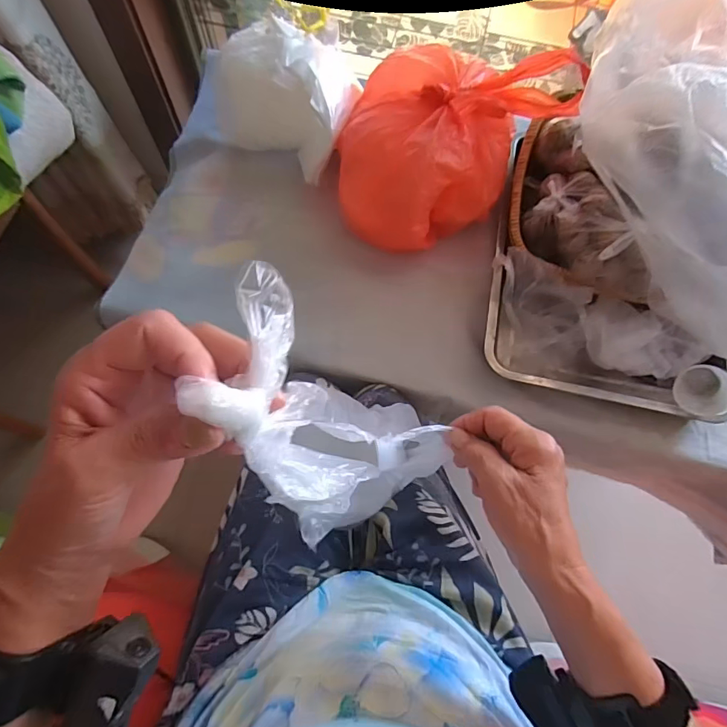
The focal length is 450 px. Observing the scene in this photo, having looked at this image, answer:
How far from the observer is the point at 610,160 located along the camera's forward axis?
20.27 inches

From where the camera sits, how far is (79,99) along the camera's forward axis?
2.743ft

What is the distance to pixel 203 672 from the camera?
0.388m

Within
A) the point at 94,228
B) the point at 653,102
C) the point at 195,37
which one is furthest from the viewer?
the point at 94,228

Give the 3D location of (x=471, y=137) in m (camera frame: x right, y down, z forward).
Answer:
(0.140, -0.292, 0.588)

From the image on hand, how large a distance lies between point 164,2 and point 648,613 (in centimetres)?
181.4

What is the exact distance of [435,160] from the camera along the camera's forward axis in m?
0.567

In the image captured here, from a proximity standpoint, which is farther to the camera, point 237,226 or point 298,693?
point 237,226

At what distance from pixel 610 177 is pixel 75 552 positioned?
23.57 inches

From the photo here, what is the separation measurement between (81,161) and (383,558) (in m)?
0.963

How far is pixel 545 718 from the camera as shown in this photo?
1.004ft

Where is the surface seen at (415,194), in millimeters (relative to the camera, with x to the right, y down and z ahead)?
(67, -217, 583)

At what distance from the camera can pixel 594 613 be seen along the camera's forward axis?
10.84 inches

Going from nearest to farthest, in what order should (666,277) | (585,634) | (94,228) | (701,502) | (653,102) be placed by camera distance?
(585,634)
(653,102)
(666,277)
(701,502)
(94,228)

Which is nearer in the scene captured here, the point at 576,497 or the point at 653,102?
the point at 653,102

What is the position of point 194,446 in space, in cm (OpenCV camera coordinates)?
(-7.0, 3.4, 18.9)

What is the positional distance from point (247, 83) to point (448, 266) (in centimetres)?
36.7

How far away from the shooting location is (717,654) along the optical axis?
109.9 cm

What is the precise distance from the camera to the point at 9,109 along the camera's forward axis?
25.40 inches

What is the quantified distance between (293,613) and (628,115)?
0.611m

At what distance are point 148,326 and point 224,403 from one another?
0.167 ft

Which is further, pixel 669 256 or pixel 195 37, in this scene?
pixel 195 37

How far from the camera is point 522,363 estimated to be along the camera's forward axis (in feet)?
2.002
